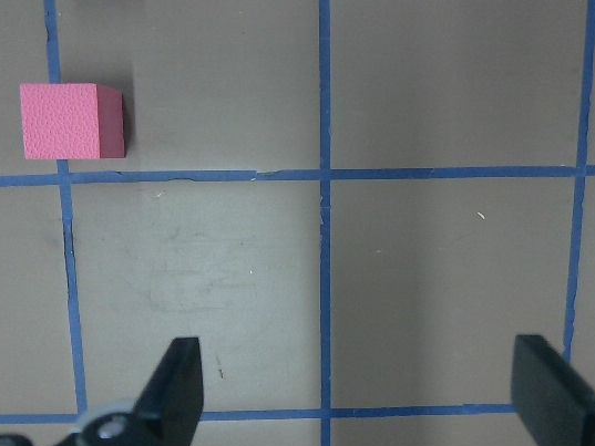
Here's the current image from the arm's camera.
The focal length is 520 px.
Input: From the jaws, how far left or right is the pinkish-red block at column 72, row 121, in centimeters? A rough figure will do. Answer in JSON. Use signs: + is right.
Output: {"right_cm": -21}
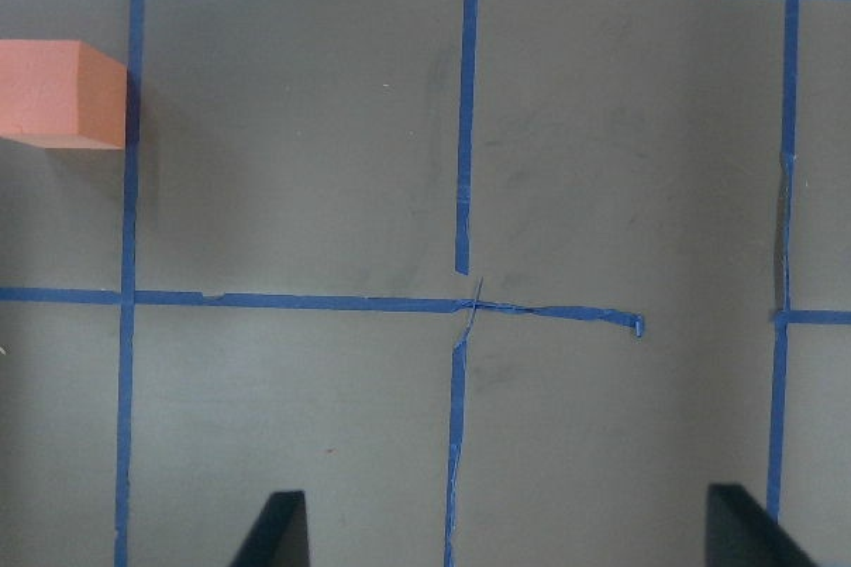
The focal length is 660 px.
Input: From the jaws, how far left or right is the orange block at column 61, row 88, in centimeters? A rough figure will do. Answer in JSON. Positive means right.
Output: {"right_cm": -27}
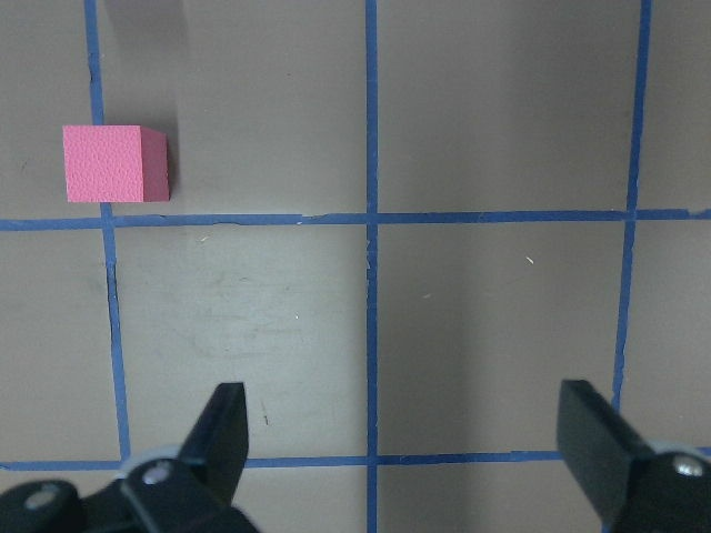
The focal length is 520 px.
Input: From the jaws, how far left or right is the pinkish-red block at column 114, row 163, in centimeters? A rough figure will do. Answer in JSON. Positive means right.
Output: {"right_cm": -21}
